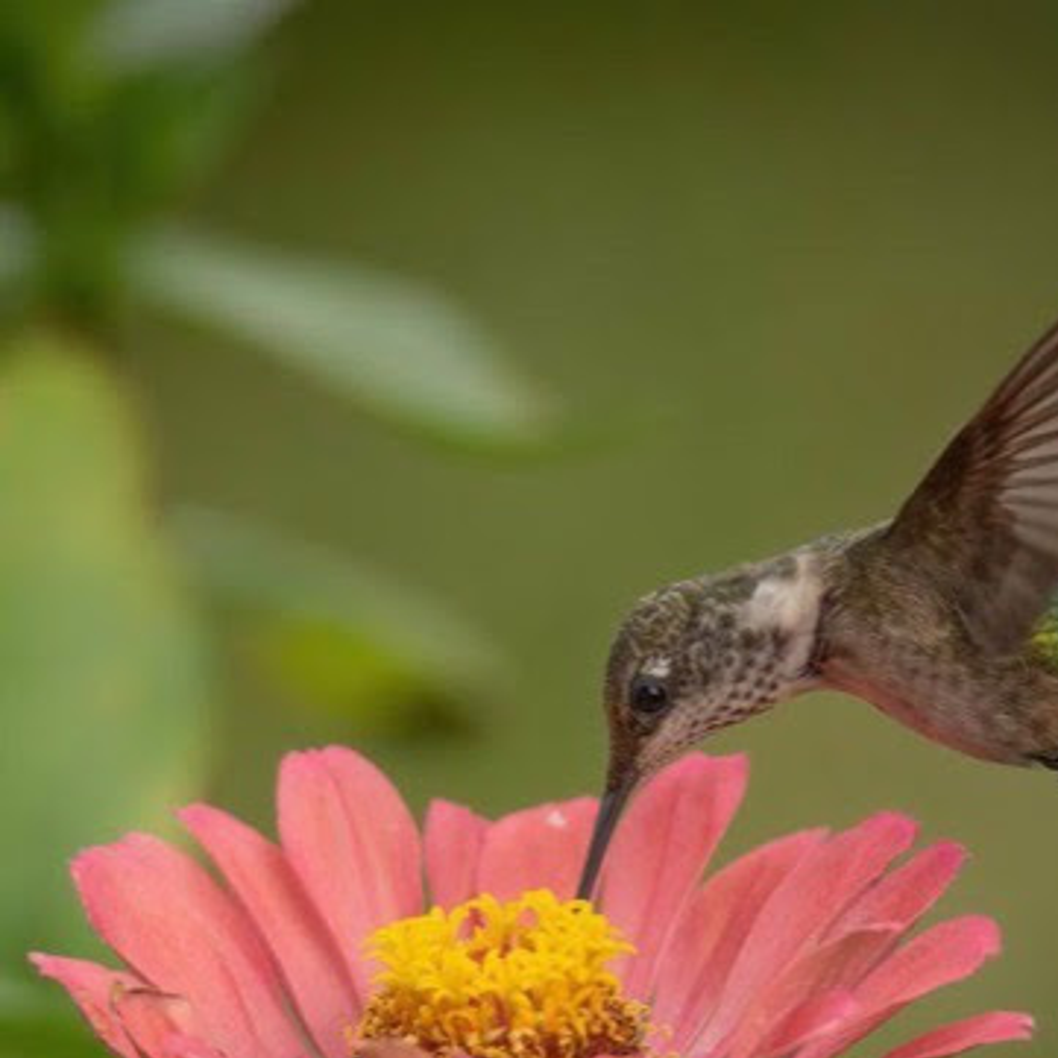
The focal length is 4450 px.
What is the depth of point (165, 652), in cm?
53.5
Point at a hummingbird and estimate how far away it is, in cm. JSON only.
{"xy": [986, 564], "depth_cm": 41.3}
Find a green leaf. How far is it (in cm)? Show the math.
Location: (350, 335)
Edges: (142, 244), (549, 423)
Size in pixels = √((549 - 142)² + (423 - 244)²) = 445 px
Physical size ≈ 6.0 cm
Depth = focal length · physical size / size in pixels = 4450 · 6.0 / 445 = 60.0 cm
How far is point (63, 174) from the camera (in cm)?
62.6
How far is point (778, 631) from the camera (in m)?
0.396
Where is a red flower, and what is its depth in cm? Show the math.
Location: (511, 986)
Edges: (71, 994), (1030, 1021)
Size in pixels = √((1030 - 71)² + (1021 - 994)²) = 959 px
Physical size ≈ 8.1 cm
Depth = focal length · physical size / size in pixels = 4450 · 8.1 / 959 = 37.6 cm
